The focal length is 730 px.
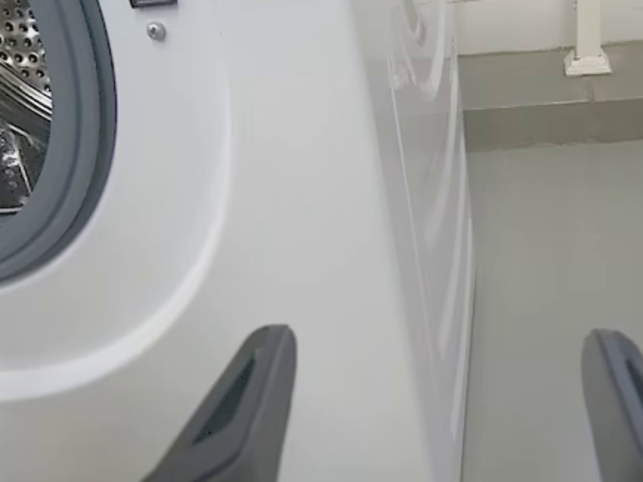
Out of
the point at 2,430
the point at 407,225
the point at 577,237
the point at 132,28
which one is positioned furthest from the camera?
the point at 577,237

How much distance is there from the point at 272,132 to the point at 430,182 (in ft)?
0.578

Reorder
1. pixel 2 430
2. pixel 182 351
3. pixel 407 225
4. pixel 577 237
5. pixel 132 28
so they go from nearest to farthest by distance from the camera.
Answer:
1. pixel 132 28
2. pixel 407 225
3. pixel 182 351
4. pixel 2 430
5. pixel 577 237

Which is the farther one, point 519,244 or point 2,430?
point 519,244

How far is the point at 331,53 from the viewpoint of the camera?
319 mm

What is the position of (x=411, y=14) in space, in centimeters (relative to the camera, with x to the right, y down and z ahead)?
(5.7, -13.9, 43.8)

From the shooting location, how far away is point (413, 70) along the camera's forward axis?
0.431m

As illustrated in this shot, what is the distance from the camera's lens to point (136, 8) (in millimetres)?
346

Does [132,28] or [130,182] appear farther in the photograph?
[130,182]

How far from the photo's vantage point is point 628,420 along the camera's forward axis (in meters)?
0.079

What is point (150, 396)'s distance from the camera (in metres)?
0.476

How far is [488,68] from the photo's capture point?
117.2 centimetres

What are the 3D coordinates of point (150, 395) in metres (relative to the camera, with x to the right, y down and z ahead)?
(-0.105, 0.098, 0.474)

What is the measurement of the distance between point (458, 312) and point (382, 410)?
0.740 ft

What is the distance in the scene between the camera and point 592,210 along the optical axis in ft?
3.055

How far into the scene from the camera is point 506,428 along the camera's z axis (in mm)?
667

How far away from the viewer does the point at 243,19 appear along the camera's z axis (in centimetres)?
31.9

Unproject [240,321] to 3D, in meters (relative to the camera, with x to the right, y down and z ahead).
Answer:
(-0.044, 0.047, 0.422)

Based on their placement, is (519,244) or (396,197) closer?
(396,197)

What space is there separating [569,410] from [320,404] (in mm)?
326

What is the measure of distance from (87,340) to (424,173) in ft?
0.784

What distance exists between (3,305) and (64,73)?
0.593 feet

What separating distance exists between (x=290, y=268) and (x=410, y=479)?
0.183 meters
